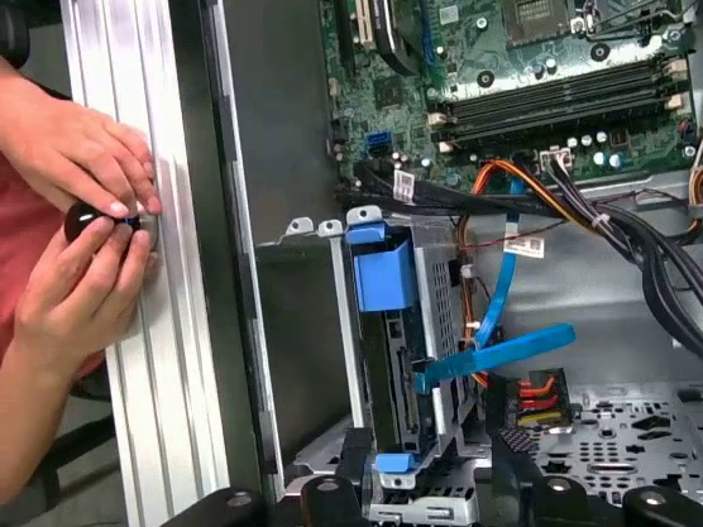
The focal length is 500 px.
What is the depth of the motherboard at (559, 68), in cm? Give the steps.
True span ~ 24.8 cm
Opposite edges: (326, 68), (687, 68)
Apparent span = 687 - 326 = 361 px
Depth = focal length * true span / apparent span = 500 * 24.8 / 361 = 34.3 cm
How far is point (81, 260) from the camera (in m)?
0.417
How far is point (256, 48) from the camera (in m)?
0.283
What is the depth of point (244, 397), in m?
0.237
